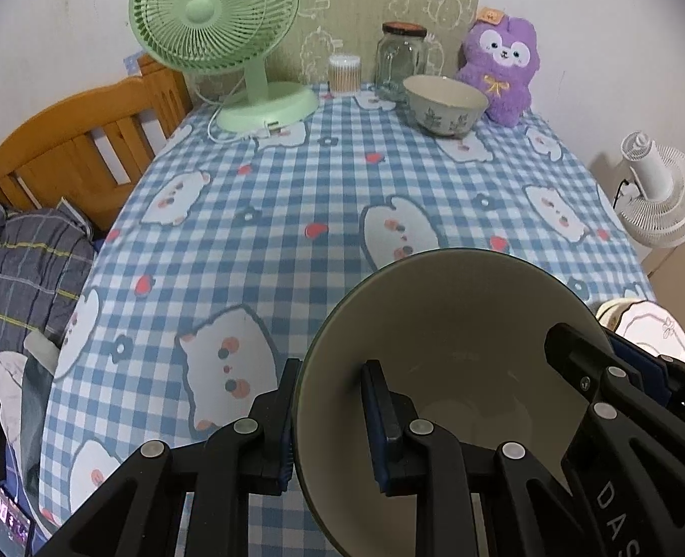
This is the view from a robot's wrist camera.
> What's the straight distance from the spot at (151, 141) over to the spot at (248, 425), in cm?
73.5 cm
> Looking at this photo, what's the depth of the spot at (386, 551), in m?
0.071 m
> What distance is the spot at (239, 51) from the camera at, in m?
0.282 m
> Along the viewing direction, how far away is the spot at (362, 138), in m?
0.389 m
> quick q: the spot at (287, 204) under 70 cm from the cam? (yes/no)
yes
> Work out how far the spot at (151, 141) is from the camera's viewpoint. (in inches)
22.2 in
